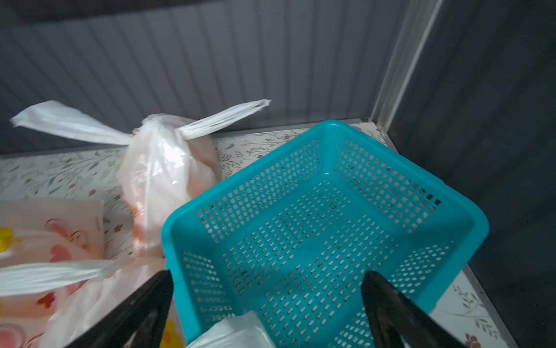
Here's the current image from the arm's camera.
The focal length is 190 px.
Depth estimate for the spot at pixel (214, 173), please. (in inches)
About 16.2 inches

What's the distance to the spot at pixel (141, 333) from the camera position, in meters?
About 0.080 meters

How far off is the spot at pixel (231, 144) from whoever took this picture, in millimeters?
About 513 millimeters

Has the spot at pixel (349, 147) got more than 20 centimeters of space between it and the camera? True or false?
True

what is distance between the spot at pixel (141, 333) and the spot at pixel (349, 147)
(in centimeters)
About 35.9 centimeters

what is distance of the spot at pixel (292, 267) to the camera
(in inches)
About 12.5 inches

